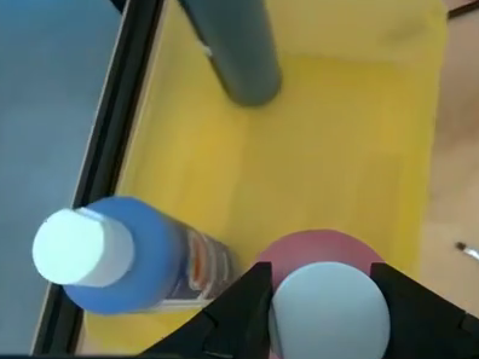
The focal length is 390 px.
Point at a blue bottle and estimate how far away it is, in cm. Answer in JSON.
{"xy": [105, 262], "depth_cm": 14.0}
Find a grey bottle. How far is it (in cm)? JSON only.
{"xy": [237, 45], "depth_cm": 24.4}
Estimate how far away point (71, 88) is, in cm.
138.4
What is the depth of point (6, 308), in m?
1.218
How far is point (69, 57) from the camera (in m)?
1.419
